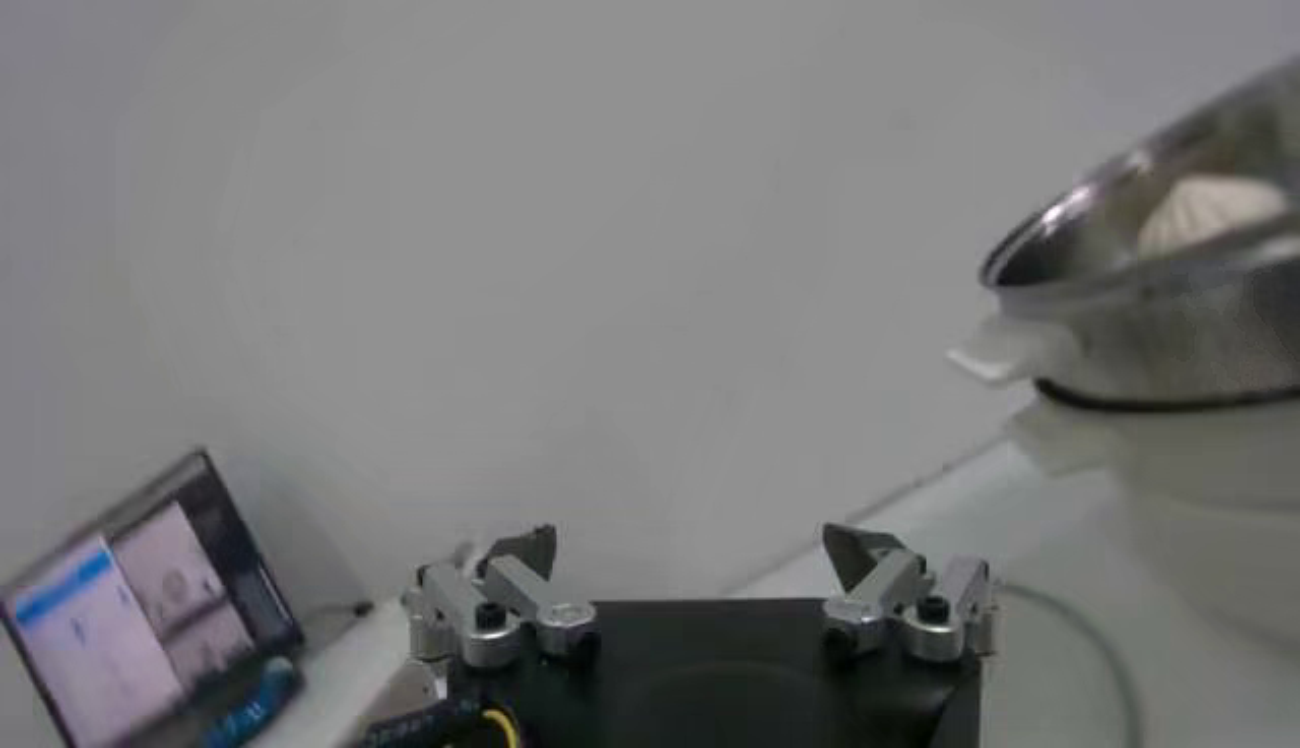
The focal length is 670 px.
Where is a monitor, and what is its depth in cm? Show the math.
Position in the image: (147, 608)
Edge pixels: (94, 523), (193, 698)
Apparent size = √((193 - 94)² + (698 - 523)²) = 201 px
True size ≈ 23.7 cm
Distance = focal length · true size / apparent size = 670 · 23.7 / 201 = 79.0 cm
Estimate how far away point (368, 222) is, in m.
0.749
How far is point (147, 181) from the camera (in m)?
0.780
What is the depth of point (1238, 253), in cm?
24.4
